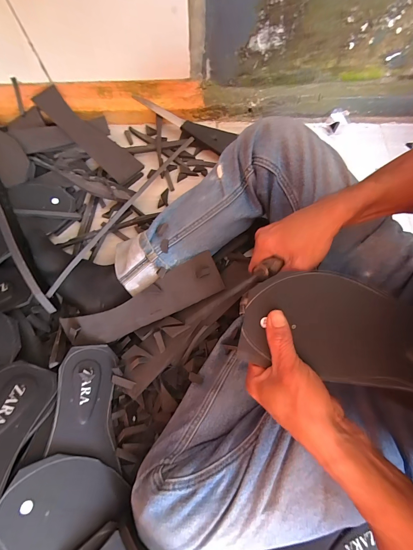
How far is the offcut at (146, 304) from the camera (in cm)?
42.7
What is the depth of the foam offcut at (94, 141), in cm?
55.5
